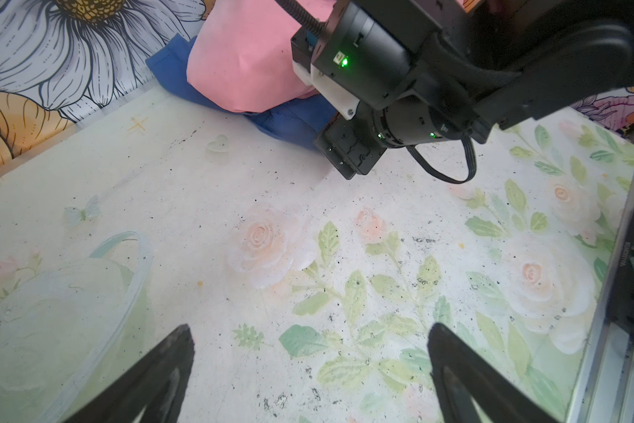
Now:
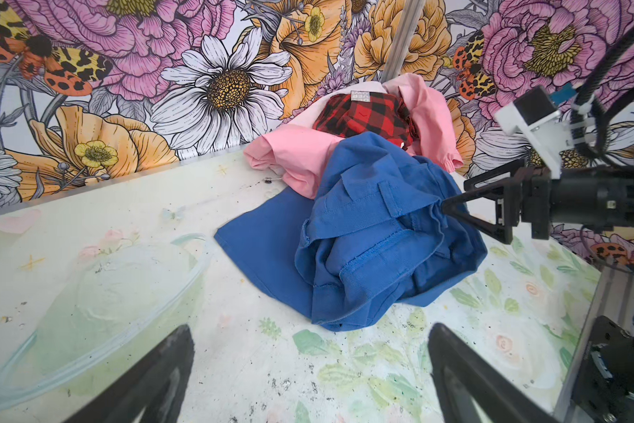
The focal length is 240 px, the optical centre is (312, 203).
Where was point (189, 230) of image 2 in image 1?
[112, 231]
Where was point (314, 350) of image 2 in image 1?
[308, 348]
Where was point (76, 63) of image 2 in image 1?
out of view
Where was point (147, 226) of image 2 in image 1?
[50, 241]
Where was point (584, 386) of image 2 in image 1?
[622, 300]
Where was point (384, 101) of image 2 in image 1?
out of view
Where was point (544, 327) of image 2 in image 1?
[576, 239]
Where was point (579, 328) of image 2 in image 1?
[615, 229]
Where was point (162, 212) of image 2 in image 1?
[66, 214]
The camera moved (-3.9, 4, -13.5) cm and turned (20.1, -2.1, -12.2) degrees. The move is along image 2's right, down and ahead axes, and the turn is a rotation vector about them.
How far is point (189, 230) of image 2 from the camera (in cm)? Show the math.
In image 1: (112, 231)
Lens distortion: small
Corrected for the turn = (112, 231) rotated by (-20.1, 2.1, 12.2) degrees = (102, 274)
Disparity in x = 102 - 189 = -87 px
Pixels from centre = 102 - 312 = -210 px
Depth = (focal length * move right - pixels from centre * move ahead) / disparity = (240 * (-3.9) - (-210) * (-13.5)) / (-87) = (-936 - 2835) / (-87) = -3771 / (-87) = 43.3 cm
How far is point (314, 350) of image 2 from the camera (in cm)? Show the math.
In image 1: (308, 348)
Lens distortion: small, but non-square pixels can throw off triangulation
Estimated depth ≈ 33.8 cm
